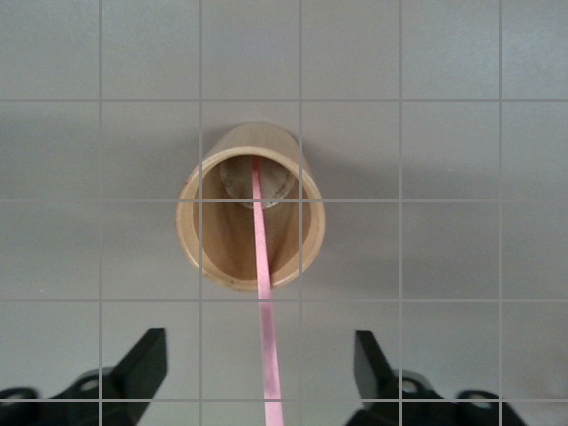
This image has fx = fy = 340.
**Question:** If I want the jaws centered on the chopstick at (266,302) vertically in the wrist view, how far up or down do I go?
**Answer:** 1.0 centimetres up

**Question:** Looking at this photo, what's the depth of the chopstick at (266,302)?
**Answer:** Around 18.4 centimetres

